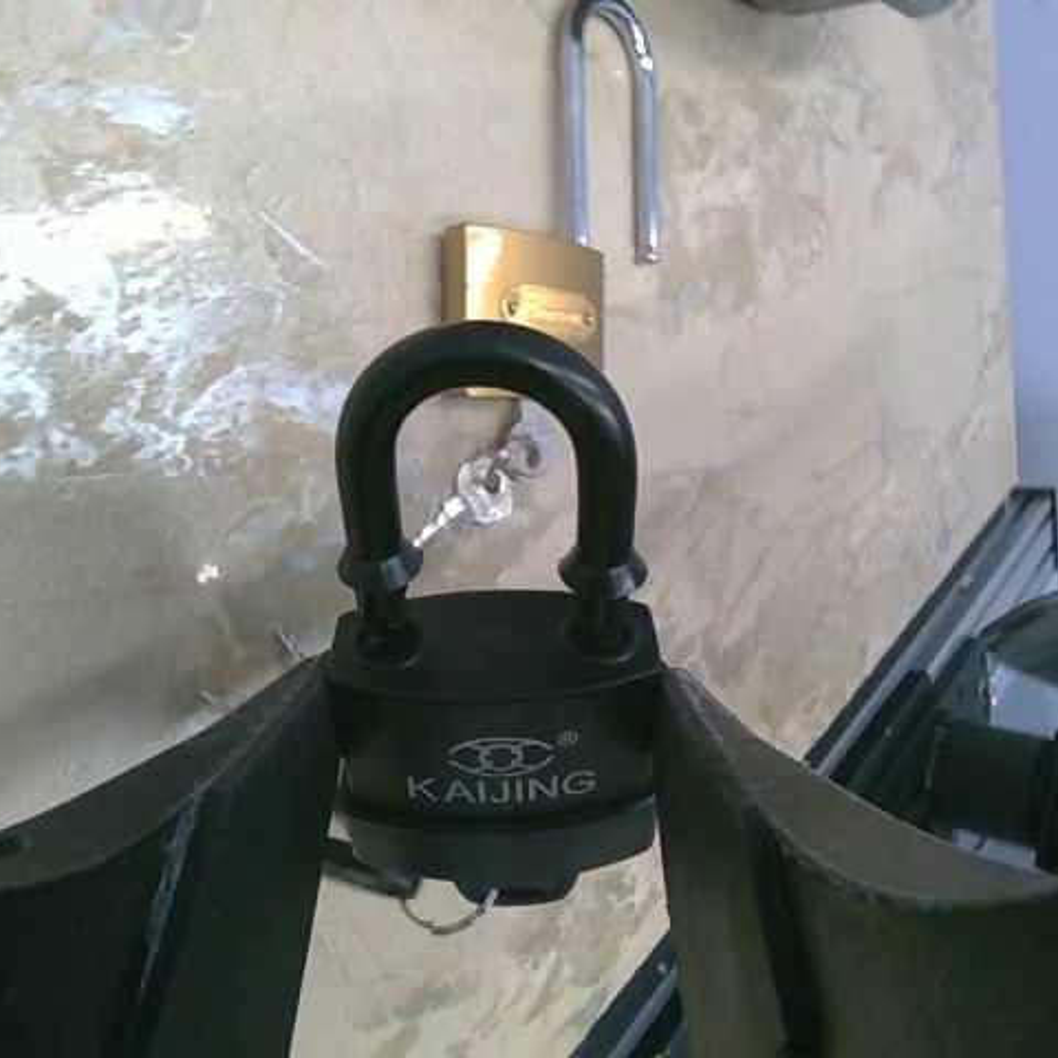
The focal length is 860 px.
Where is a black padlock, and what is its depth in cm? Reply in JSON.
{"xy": [492, 710], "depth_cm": 12.5}
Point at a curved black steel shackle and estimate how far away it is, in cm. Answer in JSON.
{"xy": [512, 358], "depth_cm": 10.7}
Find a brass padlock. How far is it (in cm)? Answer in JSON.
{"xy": [536, 281], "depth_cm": 23.7}
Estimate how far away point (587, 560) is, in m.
0.126
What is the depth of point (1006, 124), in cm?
57.4
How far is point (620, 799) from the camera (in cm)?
13.6
